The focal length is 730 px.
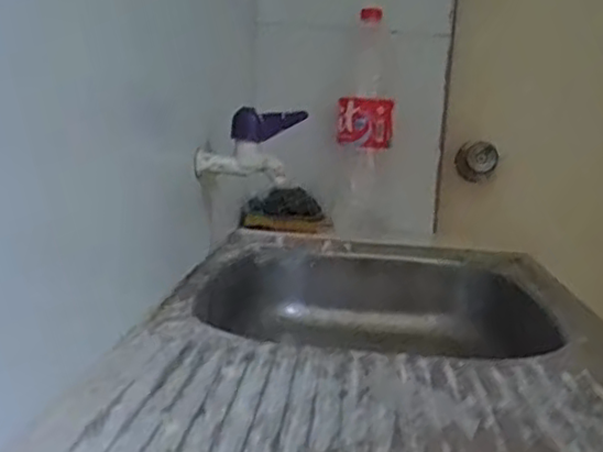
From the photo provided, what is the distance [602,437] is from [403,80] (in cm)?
77.8

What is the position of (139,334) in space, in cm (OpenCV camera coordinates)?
(-12.9, 8.7, 58.9)

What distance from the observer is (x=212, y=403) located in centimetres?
47.0

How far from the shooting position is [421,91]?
3.650 feet

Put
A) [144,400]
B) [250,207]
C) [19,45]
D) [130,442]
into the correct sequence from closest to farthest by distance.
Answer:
[130,442] → [144,400] → [19,45] → [250,207]

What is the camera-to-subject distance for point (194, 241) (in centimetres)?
78.9

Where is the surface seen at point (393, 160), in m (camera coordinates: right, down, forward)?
(0.143, -0.103, 1.142)

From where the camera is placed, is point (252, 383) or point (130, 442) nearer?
point (130, 442)

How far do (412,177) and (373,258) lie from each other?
218 millimetres

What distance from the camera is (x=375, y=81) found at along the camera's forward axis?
43.01 inches

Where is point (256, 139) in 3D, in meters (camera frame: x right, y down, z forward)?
(-0.046, -0.089, 0.751)

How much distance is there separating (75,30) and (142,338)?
328 mm

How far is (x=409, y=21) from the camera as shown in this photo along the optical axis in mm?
1159

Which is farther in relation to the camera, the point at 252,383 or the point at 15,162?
the point at 15,162

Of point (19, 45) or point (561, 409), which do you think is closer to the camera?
point (561, 409)

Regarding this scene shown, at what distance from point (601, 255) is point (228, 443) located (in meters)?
0.797

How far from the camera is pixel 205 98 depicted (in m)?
0.823

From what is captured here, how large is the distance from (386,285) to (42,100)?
0.496 m

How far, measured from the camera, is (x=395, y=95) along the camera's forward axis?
42.94 inches

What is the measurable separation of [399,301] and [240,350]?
1.479ft

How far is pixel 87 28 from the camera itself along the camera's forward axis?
72.3 cm

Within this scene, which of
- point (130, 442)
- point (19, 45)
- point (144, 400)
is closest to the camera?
point (130, 442)

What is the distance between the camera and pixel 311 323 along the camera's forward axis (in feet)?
3.084
